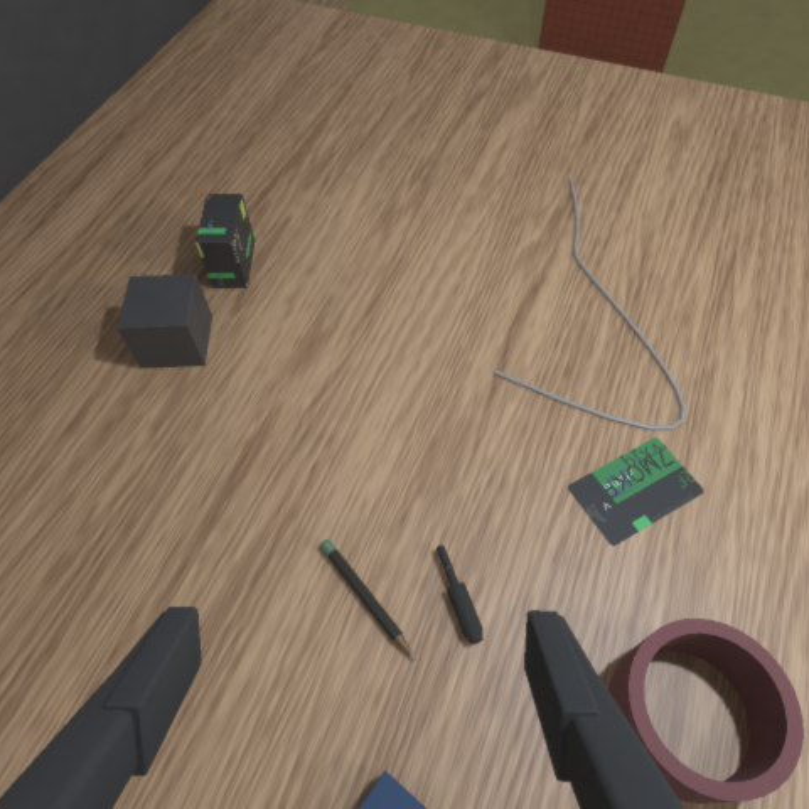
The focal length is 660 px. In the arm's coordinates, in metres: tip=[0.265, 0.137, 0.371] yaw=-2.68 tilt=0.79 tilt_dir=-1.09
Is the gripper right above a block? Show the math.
Block: at (166, 321)
Spot straight below the gripper: (391, 745)
Offset right in the picture ≈ -0.179 m
Offset up in the picture ≈ 0.287 m
Picture right, in the arm's axes = (cos(yaw), sin(yaw)) = (cos(-2.68), sin(-2.68)) = (-0.895, -0.445)
Picture up, in the arm's axes = (-sin(yaw), cos(yaw)) = (0.445, -0.895)
Move = offset right × picture right + offset up × picture up = -0.179 × (-0.895, -0.445) + 0.287 × (0.445, -0.895) = (0.288, -0.177) m
New position = tip + move = (0.265, 0.137) + (0.288, -0.177) = (0.553, -0.040) m
Distance to move = √(0.288² + (-0.177)²) = 0.338 m
Lined up (within 0.02 m)? 0.338 ≥ 0.02, so no
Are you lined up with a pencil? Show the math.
Pencil: at (366, 595)
Spot straight below the gripper: (391, 745)
Offset right in the picture ≈ -0.019 m
Offset up in the picture ≈ 0.089 m
Picture right, in the arm's axes = (cos(yaw), sin(yaw)) = (cos(-2.68), sin(-2.68)) = (-0.895, -0.445)
Picture up, in the arm's axes = (-sin(yaw), cos(yaw)) = (0.445, -0.895)
Move = offset right × picture right + offset up × picture up = -0.019 × (-0.895, -0.445) + 0.089 × (0.445, -0.895) = (0.057, -0.071) m
New position = tip + move = (0.265, 0.137) + (0.057, -0.071) = (0.322, 0.066) m
Distance to move = √(0.057² + (-0.071)²) = 0.091 m
Lined up (within 0.02 m)? 0.091 ≥ 0.02, so no
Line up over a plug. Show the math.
Plug: at (460, 600)
Spot straight below the gripper: (391, 745)
Offset right in the picture ≈ 0.044 m
Offset up in the picture ≈ 0.084 m
Picture right, in the arm's axes = (cos(yaw), sin(yaw)) = (cos(-2.68), sin(-2.68)) = (-0.895, -0.445)
Picture up, in the arm's axes = (-sin(yaw), cos(yaw)) = (0.445, -0.895)
Move = offset right × picture right + offset up × picture up = 0.044 × (-0.895, -0.445) + 0.084 × (0.445, -0.895) = (-0.002, -0.095) m
New position = tip + move = (0.265, 0.137) + (-0.002, -0.095) = (0.263, 0.042) m
Distance to move = √((-0.002)² + (-0.095)²) = 0.095 m
Already lined up (within 0.02 m)? 0.095 ≥ 0.02, so no
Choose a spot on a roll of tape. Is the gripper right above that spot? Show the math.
Roll of tape: at (754, 691)
Spot straight below the gripper: (391, 745)
Offset right in the picture ≈ 0.217 m
Offset up in the picture ≈ 0.030 m
Picture right, in the arm's axes = (cos(yaw), sin(yaw)) = (cos(-2.68), sin(-2.68)) = (-0.895, -0.445)
Picture up, in the arm's axes = (-sin(yaw), cos(yaw)) = (0.445, -0.895)
Move = offset right × picture right + offset up × picture up = 0.217 × (-0.895, -0.445) + 0.030 × (0.445, -0.895) = (-0.181, -0.123) m
New position = tip + move = (0.265, 0.137) + (-0.181, -0.123) = (0.084, 0.014) m
Distance to move = √((-0.181)² + (-0.123)²) = 0.219 m
Lined up (within 0.02 m)? 0.219 ≥ 0.02, so no
